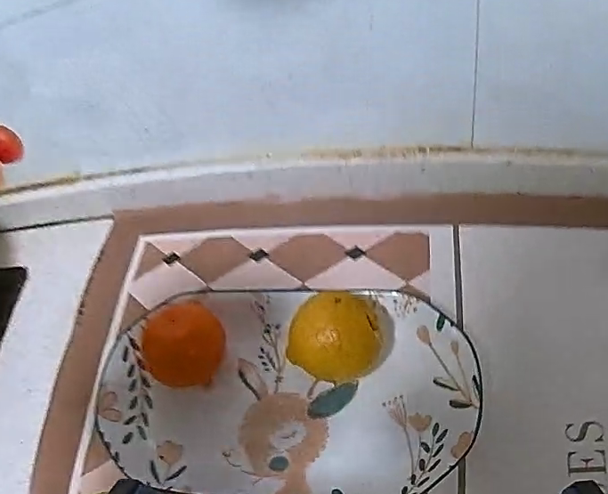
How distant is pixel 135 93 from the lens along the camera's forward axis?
441 mm

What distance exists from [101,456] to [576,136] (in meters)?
0.466

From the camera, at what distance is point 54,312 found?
1.596 feet

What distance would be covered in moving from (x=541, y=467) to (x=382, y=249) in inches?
8.57

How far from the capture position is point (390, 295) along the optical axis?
1.299 ft

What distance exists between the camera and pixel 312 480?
0.335 meters

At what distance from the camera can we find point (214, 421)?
1.250 feet

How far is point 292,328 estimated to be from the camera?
360 mm

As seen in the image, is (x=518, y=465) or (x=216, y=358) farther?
(x=216, y=358)

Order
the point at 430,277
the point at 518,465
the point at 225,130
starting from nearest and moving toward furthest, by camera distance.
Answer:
the point at 518,465 < the point at 430,277 < the point at 225,130

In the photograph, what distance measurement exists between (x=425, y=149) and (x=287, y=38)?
153mm

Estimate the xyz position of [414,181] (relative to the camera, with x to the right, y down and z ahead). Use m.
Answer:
(0.095, -0.059, 0.474)

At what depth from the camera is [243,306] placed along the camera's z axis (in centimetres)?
42.2

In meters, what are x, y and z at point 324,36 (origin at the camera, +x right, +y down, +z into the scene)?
(0.012, -0.156, 0.383)

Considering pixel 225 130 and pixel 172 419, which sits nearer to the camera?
pixel 172 419

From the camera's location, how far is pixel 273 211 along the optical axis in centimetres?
50.6

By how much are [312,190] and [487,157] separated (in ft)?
0.514

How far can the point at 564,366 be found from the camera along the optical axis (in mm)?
362

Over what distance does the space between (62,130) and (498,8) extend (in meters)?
0.385

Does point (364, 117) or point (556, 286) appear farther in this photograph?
point (364, 117)

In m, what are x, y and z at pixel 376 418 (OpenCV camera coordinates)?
(0.049, 0.116, 0.359)

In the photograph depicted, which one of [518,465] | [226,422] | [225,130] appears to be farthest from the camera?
[225,130]

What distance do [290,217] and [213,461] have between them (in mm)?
228
